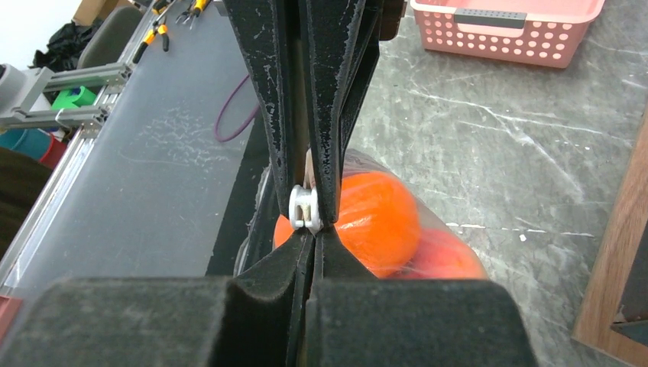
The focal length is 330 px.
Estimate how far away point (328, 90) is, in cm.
9.6
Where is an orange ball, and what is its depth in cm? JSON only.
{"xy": [377, 225], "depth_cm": 17.8}
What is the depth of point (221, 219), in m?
0.480
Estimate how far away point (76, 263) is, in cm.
53.9
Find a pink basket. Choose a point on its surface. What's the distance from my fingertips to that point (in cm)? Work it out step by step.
Where the fingertips would meet: pixel (317, 223), depth ≈ 14.9 cm
Pink basket: pixel (529, 32), depth ≈ 38.5 cm
Forward = object depth − fingertip depth = 38.5 − 14.9 = 23.6 cm
Right of the fingertips ≈ 24.0 cm
Down from the fingertips ≈ -19.4 cm
Distance = √(forward² + right² + down²) = √(23.6² + 24.0² + (-19.4)²) = 38.8 cm
